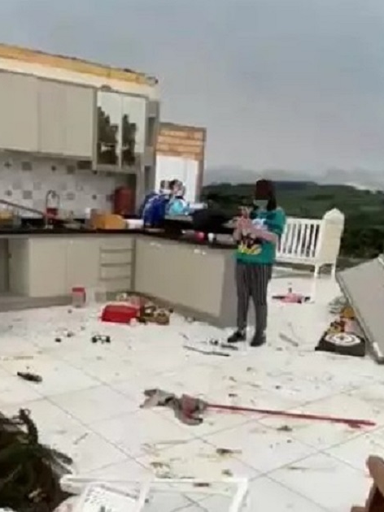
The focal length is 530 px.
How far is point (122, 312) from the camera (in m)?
4.79
